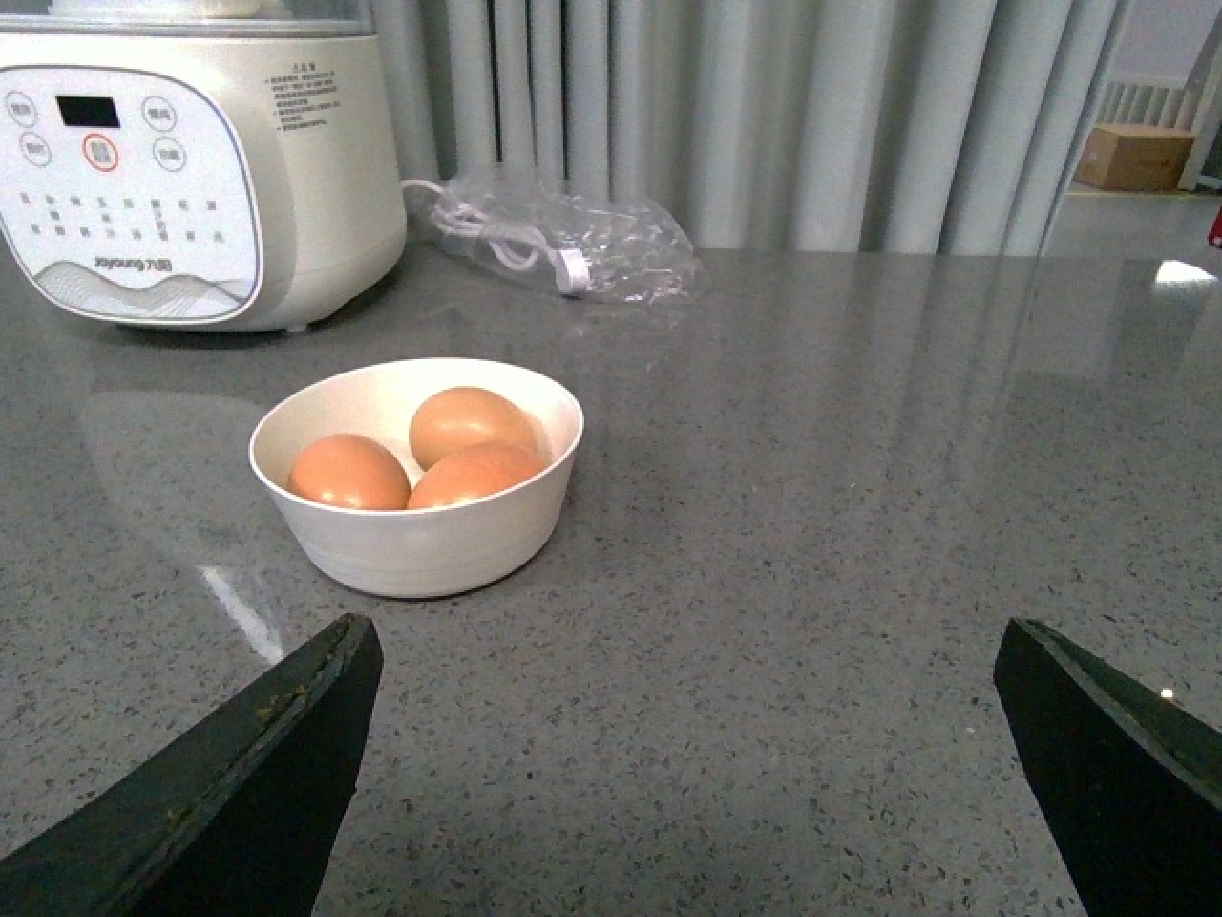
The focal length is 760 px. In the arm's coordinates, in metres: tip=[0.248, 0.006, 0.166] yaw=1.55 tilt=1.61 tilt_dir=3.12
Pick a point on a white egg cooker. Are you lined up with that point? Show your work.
White egg cooker: pixel (201, 170)
Spot straight below the gripper: below the image
Error right in the image ≈ -0.220 m
Error up in the image ≈ 0.335 m
Image right, in the arm's axes = (cos(yaw), sin(yaw)) = (cos(1.55), sin(1.55)) = (0.021, 1.000)
Image up, in the arm's axes = (-sin(yaw), cos(yaw)) = (-1.000, 0.021)
Move = error right · image right + error up · image up = -0.220 · (0.021, 1.000) + 0.335 · (-1.000, 0.021) = (-0.340, -0.213) m
New position = tip + move = (0.248, 0.006) + (-0.340, -0.213) = (-0.092, -0.207) m
Length of the move = √((-0.340)² + (-0.213)²) = 0.401 m
Lined up (within 0.02 m)? 0.401 ≥ 0.02, so no
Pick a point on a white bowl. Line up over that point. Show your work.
White bowl: pixel (451, 549)
Spot straight below the gripper: below the image
Error right in the image ≈ -0.061 m
Error up in the image ≈ 0.124 m
Image right, in the arm's axes = (cos(yaw), sin(yaw)) = (cos(1.55), sin(1.55)) = (0.021, 1.000)
Image up, in the arm's axes = (-sin(yaw), cos(yaw)) = (-1.000, 0.021)
Move = error right · image right + error up · image up = -0.061 · (0.021, 1.000) + 0.124 · (-1.000, 0.021) = (-0.125, -0.058) m
New position = tip + move = (0.248, 0.006) + (-0.125, -0.058) = (0.123, -0.052) m
Length of the move = √((-0.125)² + (-0.058)²) = 0.138 m
Lined up to begin with (within 0.02 m)? 0.138 ≥ 0.02, so no
